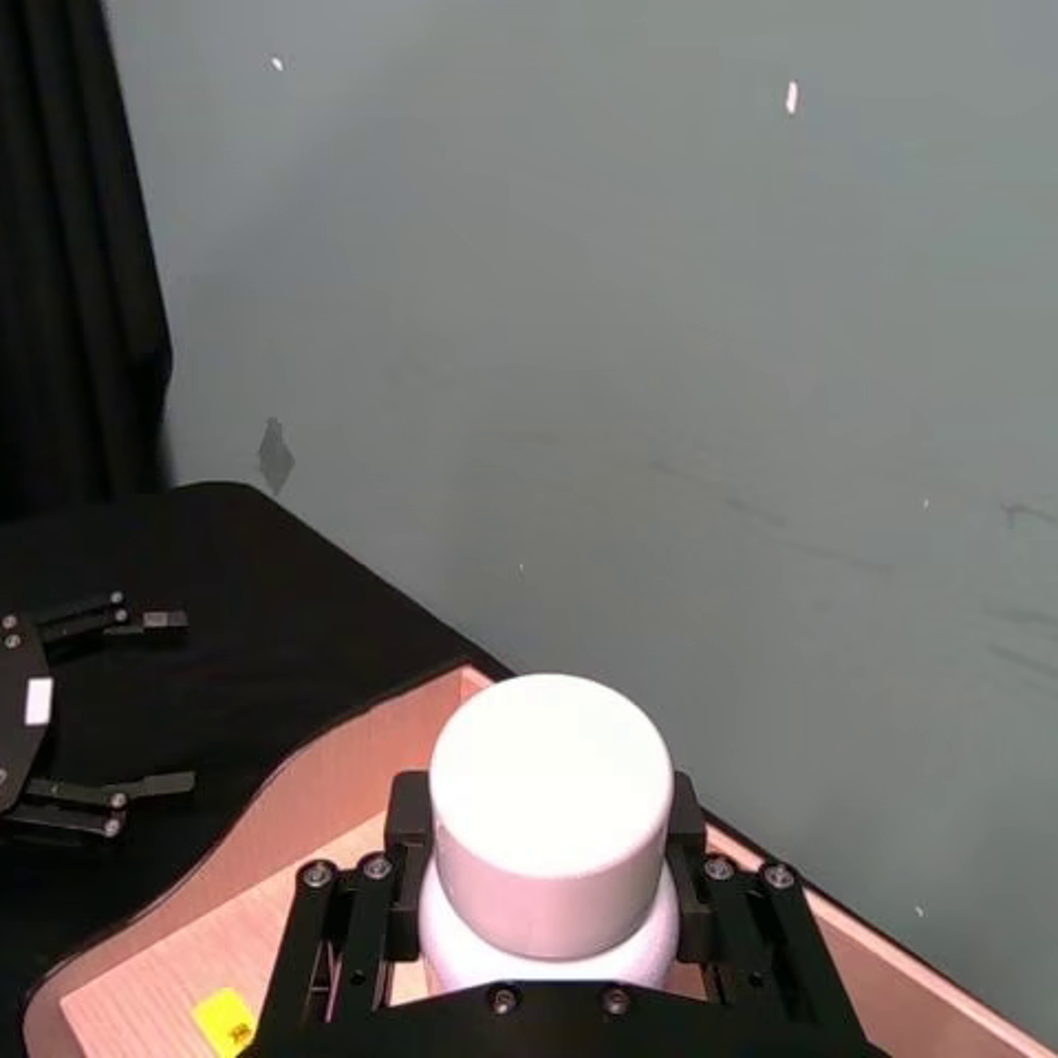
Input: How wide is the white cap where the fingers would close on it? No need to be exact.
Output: approx. 32 millimeters
